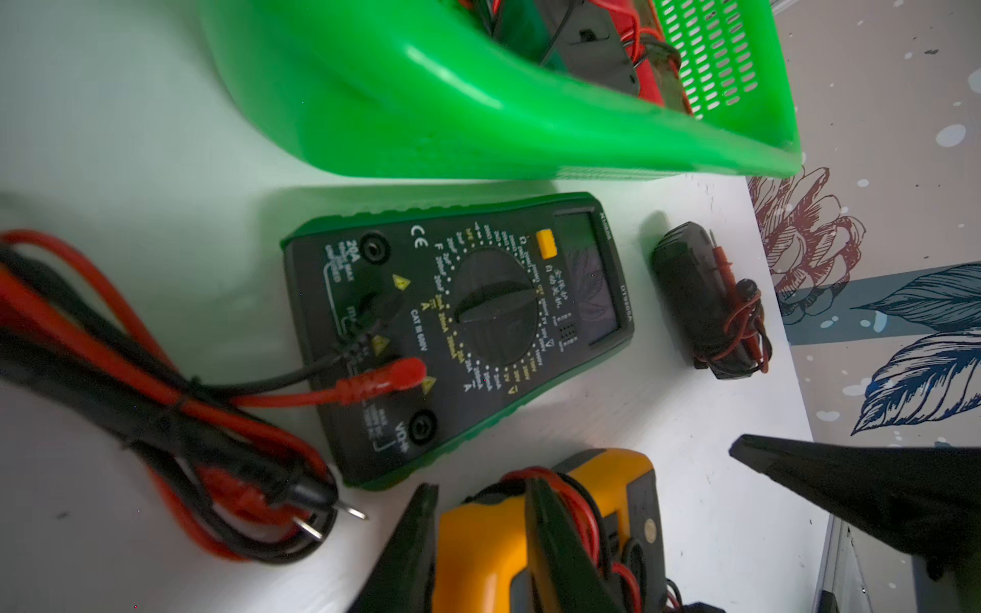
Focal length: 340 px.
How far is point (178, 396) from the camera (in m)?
0.07
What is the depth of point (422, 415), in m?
0.11
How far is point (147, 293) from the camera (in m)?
0.09
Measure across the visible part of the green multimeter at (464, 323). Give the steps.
True span ≈ 7.7 cm
Edge pixels: (434, 209), (492, 424)
Apparent span = √((492 − 434)² + (424 − 209)²) = 223 px
